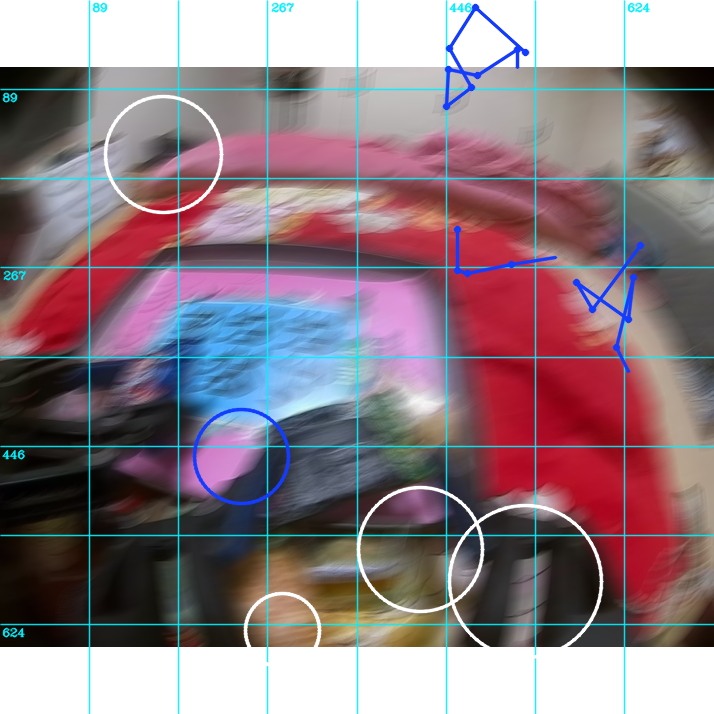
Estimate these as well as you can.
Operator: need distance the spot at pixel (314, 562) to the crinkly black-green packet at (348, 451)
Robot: Around 4.9 cm, point to point.
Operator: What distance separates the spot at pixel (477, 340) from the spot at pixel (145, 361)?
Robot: Straight line: 24.2 cm.
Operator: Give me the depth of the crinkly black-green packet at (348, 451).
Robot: That's 10.3 cm.
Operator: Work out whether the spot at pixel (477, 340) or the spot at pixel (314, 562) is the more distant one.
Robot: The spot at pixel (477, 340) is further away.
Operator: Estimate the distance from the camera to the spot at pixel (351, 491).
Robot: It's 9.3 cm away.
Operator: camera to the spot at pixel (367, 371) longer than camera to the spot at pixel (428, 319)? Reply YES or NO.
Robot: NO
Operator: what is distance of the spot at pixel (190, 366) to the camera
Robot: It's about 13.6 cm away.
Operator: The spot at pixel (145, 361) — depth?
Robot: 12.6 cm from the camera.
